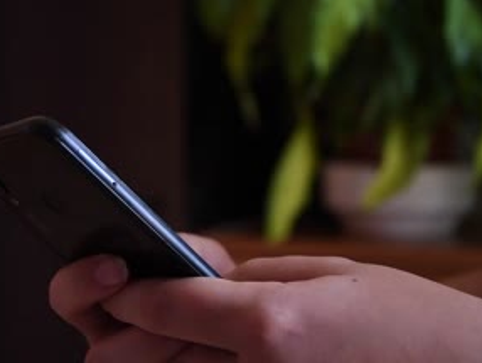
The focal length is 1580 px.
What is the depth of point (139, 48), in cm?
159.6
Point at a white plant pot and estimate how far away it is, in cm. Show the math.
Pixel: (403, 208)
Edges: (326, 200), (472, 205)
Size in the image = √((472 − 326)² + (205 − 200)²) = 146 px
Real size ≈ 15.0 cm
Distance from the camera = focal length × real size ÷ size in the image = 1580 × 15.0 ÷ 146 = 162.3 cm
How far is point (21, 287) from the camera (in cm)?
165.4
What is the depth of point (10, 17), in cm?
163.3
